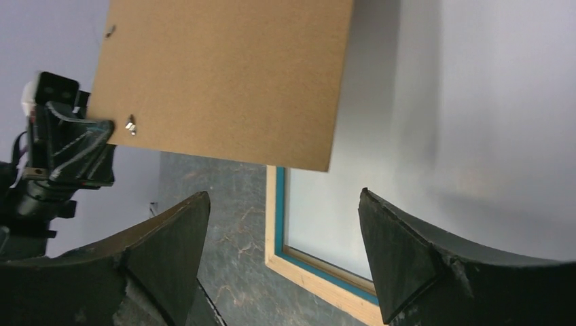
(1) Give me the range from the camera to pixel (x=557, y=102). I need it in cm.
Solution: 11.7 cm
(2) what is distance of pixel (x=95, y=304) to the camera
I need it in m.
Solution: 0.060 m
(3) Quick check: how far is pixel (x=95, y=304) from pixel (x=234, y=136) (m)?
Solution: 0.125 m
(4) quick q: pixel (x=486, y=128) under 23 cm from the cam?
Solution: yes
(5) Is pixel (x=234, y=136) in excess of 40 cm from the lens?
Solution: no
